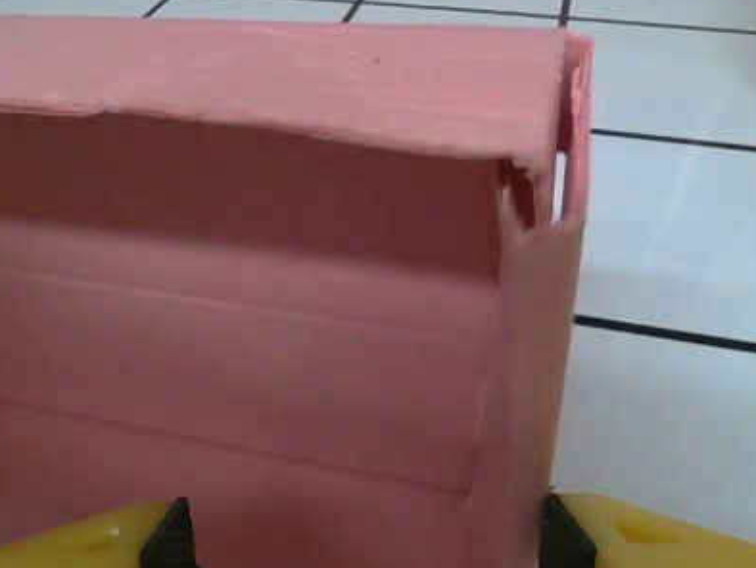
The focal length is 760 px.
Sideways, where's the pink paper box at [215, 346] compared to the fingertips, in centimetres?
left: 3.0
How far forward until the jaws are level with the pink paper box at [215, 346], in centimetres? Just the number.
6.3
